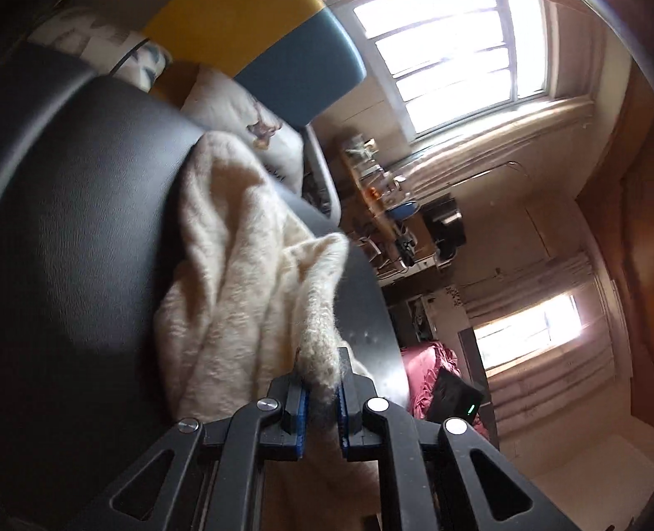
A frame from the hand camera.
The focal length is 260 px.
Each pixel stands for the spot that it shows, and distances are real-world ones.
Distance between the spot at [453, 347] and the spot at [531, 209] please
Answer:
About 202.3cm
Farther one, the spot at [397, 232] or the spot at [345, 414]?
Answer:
The spot at [397, 232]
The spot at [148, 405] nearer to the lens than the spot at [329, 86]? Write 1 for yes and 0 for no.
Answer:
1
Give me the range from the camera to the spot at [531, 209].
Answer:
About 243.0cm
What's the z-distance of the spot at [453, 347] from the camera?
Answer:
About 266.5cm
